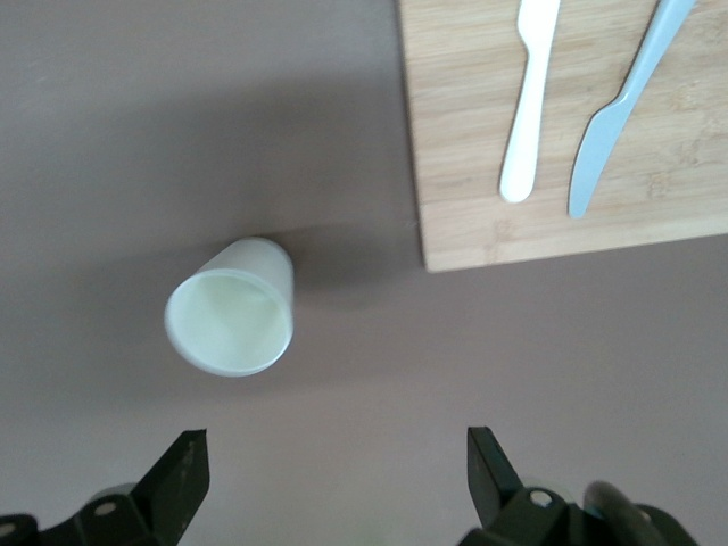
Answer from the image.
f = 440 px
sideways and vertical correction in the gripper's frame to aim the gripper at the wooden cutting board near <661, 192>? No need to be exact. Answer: right 22 cm, up 10 cm
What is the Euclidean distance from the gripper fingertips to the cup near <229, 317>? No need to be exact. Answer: 18 cm
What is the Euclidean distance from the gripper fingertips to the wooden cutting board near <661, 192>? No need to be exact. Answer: 29 cm
